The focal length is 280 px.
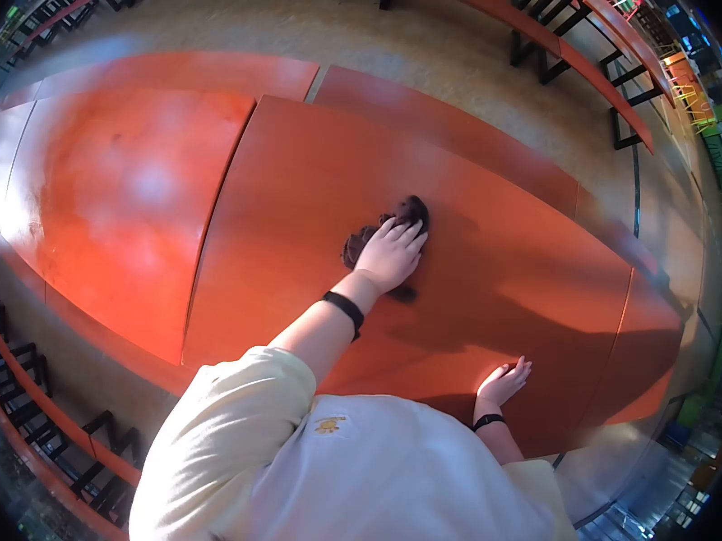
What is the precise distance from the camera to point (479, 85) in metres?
1.251

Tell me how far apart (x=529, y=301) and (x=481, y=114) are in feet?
4.032

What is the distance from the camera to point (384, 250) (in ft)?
1.513

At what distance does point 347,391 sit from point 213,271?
0.357 m

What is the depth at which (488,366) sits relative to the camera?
55.8 centimetres

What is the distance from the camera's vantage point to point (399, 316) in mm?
511

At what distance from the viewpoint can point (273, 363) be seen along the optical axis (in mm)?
289

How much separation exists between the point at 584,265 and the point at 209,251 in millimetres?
881

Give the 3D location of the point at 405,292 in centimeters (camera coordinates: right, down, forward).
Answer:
(8.2, 4.1, 50.6)

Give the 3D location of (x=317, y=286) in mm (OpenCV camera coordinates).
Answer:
(-77, 28, 484)

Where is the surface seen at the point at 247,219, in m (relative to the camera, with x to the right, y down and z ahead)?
(-0.205, -0.092, 0.469)

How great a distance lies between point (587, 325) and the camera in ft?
1.930

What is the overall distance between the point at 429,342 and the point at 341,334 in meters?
0.217

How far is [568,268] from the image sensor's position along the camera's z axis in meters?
0.550

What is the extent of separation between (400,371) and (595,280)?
0.608 meters

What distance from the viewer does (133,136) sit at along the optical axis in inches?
16.90

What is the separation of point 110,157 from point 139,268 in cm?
30.9

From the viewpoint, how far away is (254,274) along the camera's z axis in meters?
0.477
